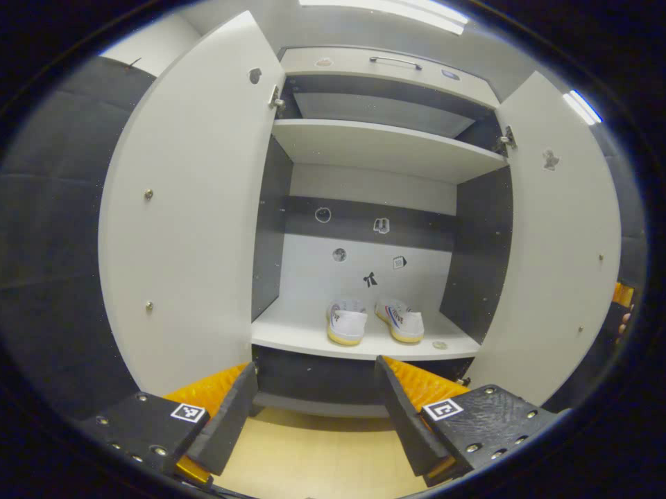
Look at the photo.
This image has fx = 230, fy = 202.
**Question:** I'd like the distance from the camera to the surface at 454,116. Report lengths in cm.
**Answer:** That's 42.6 centimeters.

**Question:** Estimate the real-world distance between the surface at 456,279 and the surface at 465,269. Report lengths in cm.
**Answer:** They're about 5.6 centimeters apart.

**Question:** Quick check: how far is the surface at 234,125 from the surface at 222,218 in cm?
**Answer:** Roughly 14.0 centimeters.

